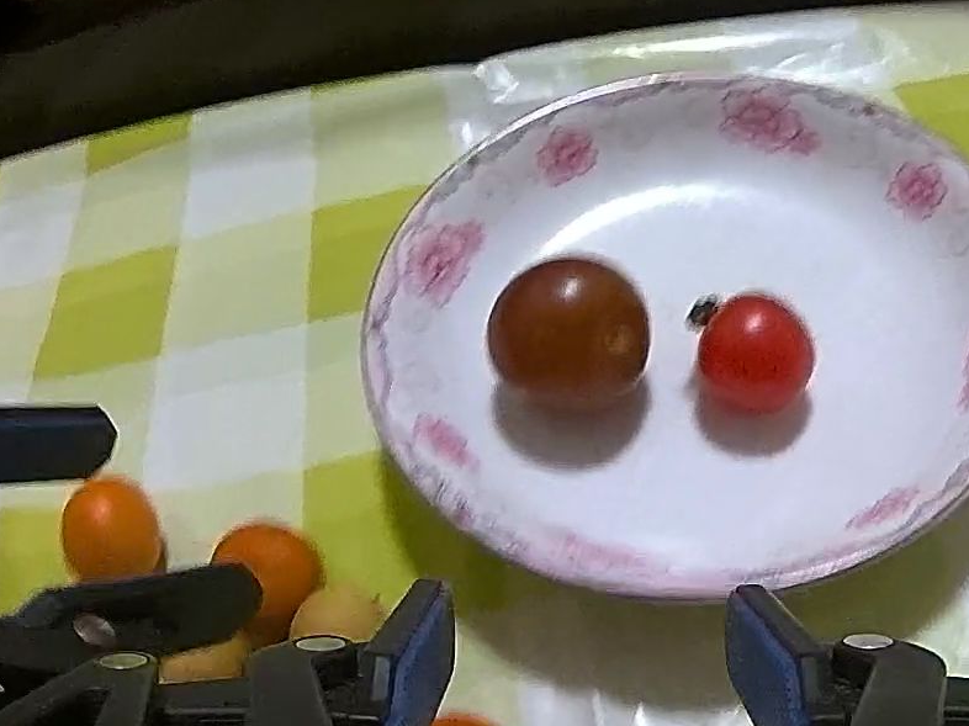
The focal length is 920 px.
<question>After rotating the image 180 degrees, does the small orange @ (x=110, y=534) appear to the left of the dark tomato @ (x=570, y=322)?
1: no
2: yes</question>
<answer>1</answer>
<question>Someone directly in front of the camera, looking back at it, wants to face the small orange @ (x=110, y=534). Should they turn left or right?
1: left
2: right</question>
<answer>2</answer>
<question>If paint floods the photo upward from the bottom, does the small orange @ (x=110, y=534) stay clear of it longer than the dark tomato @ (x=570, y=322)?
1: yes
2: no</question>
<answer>2</answer>
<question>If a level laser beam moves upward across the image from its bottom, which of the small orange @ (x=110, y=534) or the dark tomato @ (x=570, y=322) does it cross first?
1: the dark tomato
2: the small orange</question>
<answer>2</answer>
